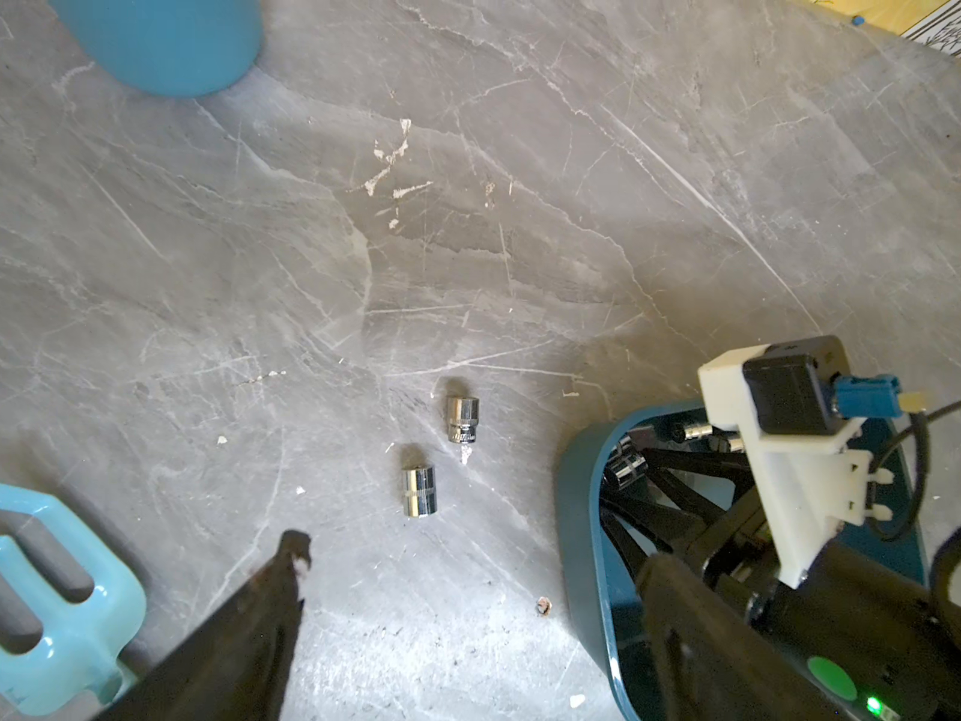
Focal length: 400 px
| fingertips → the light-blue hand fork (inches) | 9 |
